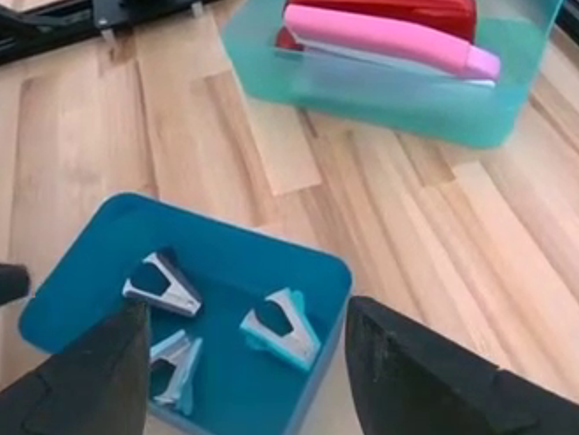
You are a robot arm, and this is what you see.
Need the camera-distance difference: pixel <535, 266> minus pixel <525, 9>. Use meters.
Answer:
-0.140
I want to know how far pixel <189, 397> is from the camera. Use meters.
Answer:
0.360
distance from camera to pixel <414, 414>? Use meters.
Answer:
0.082
